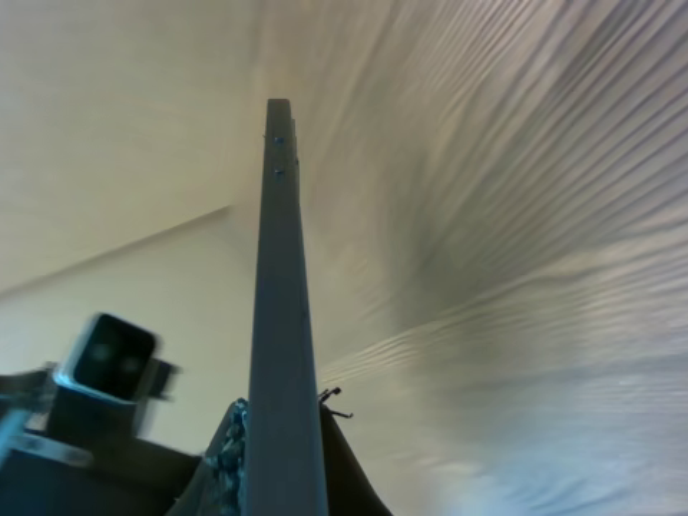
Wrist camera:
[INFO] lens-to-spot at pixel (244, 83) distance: 604 millimetres
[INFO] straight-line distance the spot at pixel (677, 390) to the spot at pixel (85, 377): 330 millimetres
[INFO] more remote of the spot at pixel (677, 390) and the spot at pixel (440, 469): The spot at pixel (440, 469)
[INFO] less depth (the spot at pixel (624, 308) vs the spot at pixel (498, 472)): The spot at pixel (624, 308)
